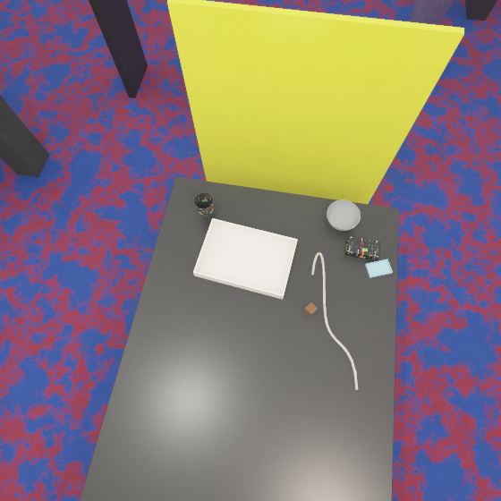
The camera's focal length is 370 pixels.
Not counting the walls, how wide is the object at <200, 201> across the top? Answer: 2 inches
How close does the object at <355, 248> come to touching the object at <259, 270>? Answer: 6 inches
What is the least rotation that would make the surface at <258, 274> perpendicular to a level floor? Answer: 90 degrees
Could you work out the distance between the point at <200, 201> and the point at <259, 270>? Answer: 11 inches
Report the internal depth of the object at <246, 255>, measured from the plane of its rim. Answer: 1 inch
